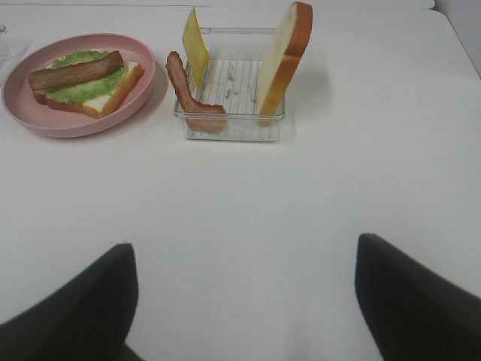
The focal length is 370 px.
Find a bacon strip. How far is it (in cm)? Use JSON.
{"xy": [69, 75], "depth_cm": 51.3}
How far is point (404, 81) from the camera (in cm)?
53.3
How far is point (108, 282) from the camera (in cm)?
9.6
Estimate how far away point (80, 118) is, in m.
0.50
